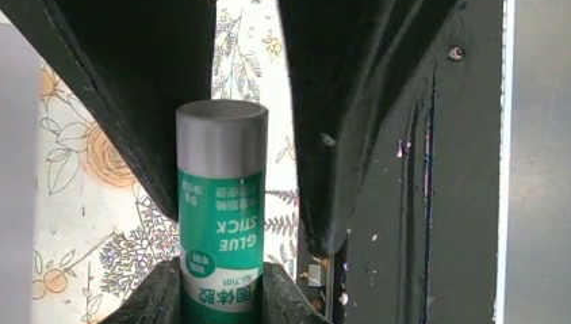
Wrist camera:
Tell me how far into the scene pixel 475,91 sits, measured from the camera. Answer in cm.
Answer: approx. 41 cm
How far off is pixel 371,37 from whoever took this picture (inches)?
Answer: approx. 3 in
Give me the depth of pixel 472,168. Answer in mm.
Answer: approx. 408 mm
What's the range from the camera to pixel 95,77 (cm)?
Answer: approx. 10 cm
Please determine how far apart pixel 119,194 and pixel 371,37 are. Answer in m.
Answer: approx. 0.26 m
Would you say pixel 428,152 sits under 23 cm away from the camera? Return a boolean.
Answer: false
